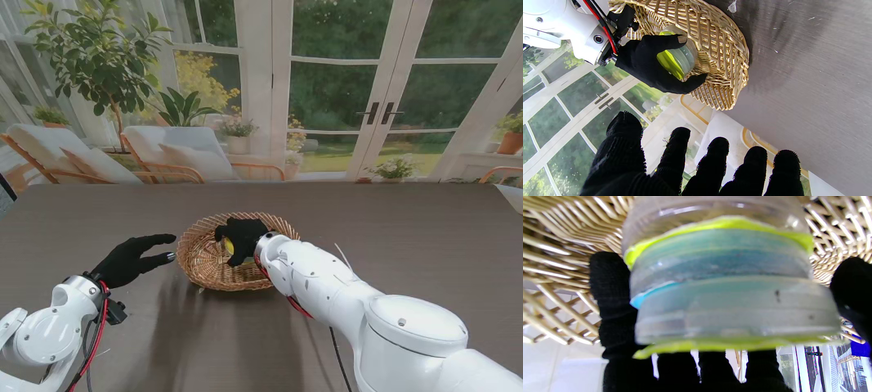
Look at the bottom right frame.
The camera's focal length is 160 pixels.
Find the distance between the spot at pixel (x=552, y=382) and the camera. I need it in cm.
27.3 centimeters.
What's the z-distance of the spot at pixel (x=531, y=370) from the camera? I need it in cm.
26.4 centimeters.
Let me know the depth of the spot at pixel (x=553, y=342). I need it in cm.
28.8 centimeters.
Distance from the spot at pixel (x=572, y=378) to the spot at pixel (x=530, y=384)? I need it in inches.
2.0 inches.
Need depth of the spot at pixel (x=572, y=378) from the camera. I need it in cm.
28.8 centimeters.
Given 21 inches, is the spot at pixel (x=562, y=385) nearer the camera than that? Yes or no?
Yes.
